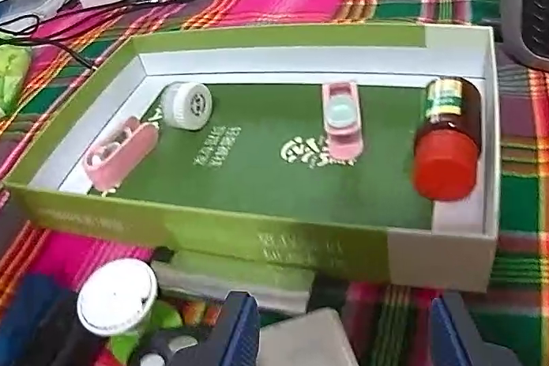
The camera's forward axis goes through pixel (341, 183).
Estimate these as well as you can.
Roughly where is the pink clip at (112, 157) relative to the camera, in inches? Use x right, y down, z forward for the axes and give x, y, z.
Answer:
[-4.8, -0.6, 9.4]
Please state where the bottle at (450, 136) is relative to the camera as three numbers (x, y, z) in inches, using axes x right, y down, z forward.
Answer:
[1.8, -0.8, 7.8]
